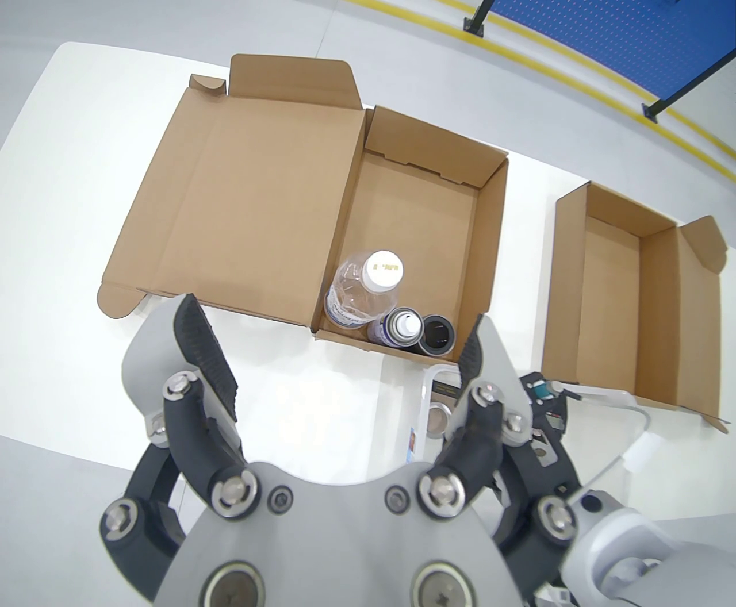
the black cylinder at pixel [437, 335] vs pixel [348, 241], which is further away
pixel [348, 241]

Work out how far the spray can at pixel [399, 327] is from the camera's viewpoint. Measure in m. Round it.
0.30

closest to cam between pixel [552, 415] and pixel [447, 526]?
pixel [447, 526]

